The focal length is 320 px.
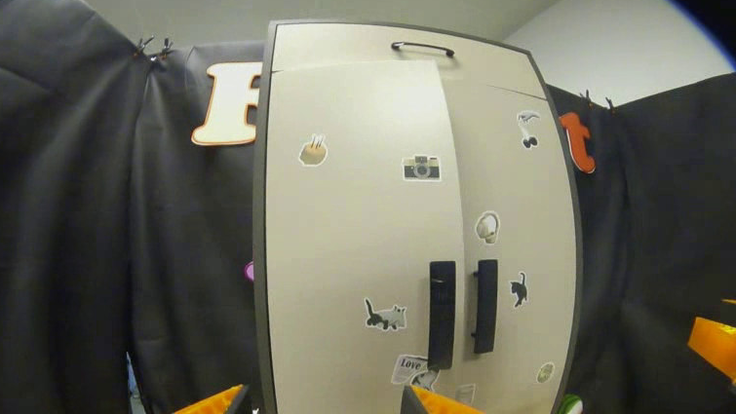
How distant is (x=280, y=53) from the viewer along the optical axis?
45.7 cm

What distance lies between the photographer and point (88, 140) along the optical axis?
1.578 ft

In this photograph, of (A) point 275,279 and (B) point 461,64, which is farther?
(B) point 461,64

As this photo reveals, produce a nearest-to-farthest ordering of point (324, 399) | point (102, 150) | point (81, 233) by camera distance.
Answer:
point (324, 399) → point (81, 233) → point (102, 150)

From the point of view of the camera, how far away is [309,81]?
17.20 inches

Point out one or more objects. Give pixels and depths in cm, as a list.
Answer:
- cabinet (414, 270): 38.0 cm

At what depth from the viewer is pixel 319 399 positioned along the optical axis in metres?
0.334

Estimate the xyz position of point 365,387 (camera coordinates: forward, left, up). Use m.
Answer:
(0.340, -0.003, -0.262)

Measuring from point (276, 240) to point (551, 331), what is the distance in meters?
0.440

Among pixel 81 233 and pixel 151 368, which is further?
pixel 151 368

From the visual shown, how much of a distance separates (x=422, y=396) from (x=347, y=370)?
0.267 meters

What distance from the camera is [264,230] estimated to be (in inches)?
15.25

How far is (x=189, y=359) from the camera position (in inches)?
25.03

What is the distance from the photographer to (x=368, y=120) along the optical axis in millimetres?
424

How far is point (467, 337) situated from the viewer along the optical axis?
14.62 inches

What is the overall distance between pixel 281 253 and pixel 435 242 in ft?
0.643

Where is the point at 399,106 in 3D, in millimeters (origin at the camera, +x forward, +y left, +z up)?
(431, -48, 166)

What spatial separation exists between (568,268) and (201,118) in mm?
917
